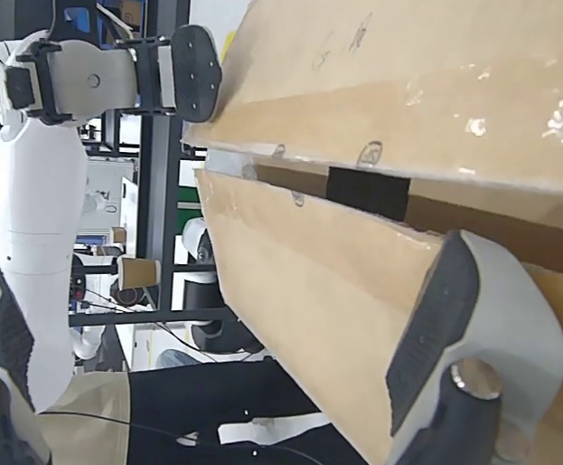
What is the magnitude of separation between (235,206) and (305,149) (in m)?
0.118

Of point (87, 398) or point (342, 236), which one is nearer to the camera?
point (342, 236)

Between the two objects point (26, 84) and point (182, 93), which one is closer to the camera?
point (26, 84)

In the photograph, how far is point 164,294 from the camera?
0.862 meters

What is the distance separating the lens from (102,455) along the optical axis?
2.629 ft

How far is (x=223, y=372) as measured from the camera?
1.027 m

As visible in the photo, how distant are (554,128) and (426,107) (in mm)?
42

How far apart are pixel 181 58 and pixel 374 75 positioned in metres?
0.164

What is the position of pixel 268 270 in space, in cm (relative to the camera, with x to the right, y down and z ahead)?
(-0.9, 2.7, 26.0)

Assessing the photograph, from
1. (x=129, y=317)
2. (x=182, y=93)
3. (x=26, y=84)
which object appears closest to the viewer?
(x=26, y=84)

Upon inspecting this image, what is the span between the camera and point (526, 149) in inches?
3.96

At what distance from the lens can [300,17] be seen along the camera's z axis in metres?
0.232

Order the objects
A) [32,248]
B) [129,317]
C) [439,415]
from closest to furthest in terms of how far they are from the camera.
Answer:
[439,415] → [32,248] → [129,317]

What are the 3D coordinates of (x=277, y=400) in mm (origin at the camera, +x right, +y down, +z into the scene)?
(-14, 413, 1052)

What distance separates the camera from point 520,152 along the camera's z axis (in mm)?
102

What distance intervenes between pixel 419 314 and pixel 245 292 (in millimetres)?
219

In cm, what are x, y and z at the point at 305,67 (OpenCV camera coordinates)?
(1.1, -7.6, 20.9)

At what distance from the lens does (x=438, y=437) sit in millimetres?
71

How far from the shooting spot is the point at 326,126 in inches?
7.02

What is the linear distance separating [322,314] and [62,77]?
0.715ft

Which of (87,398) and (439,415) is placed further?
(87,398)

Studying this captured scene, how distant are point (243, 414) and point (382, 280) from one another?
0.961m

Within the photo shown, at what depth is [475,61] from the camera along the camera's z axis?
0.400 ft
